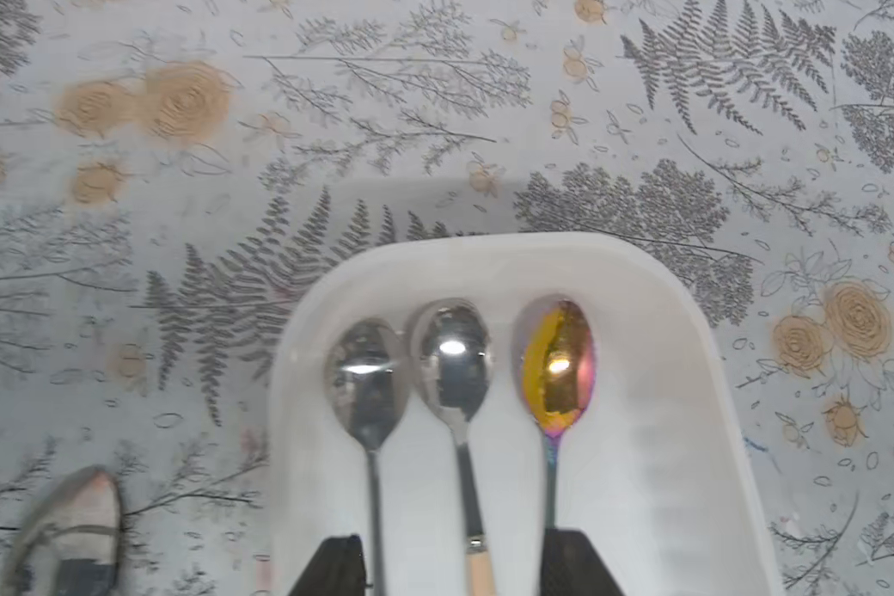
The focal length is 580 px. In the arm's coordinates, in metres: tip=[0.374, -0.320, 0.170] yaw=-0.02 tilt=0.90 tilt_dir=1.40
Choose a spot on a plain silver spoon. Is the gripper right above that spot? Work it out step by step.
Plain silver spoon: at (367, 357)
Going straight down, the gripper lands at: (375, 527)
Error right in the image ≈ -0.007 m
Error up in the image ≈ 0.058 m
Image right, in the arm's axes = (cos(yaw), sin(yaw)) = (cos(-0.02), sin(-0.02)) = (1.000, -0.020)
Image up, in the arm's axes = (-sin(yaw), cos(yaw)) = (0.020, 1.000)
Move = error right × image right + error up × image up = -0.007 × (1.000, -0.020) + 0.058 × (0.020, 1.000) = (-0.006, 0.058) m
Target = tip + move = (0.374, -0.320) + (-0.006, 0.058) = (0.368, -0.262) m
Length of the move = √((-0.006)² + 0.058²) = 0.058 m
Lined up (within 0.02 m)? 0.058 ≥ 0.02, so no
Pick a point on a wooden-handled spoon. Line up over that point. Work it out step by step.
Wooden-handled spoon: at (455, 357)
Going straight down, the gripper lands at: (375, 527)
Error right in the image ≈ 0.029 m
Error up in the image ≈ 0.060 m
Image right, in the arm's axes = (cos(yaw), sin(yaw)) = (cos(-0.02), sin(-0.02)) = (1.000, -0.020)
Image up, in the arm's axes = (-sin(yaw), cos(yaw)) = (0.020, 1.000)
Move = error right × image right + error up × image up = 0.029 × (1.000, -0.020) + 0.060 × (0.020, 1.000) = (0.030, 0.059) m
Target = tip + move = (0.374, -0.320) + (0.030, 0.059) = (0.404, -0.261) m
Length of the move = √(0.030² + 0.059²) = 0.066 m
Lined up already (within 0.02 m)? 0.066 ≥ 0.02, so no
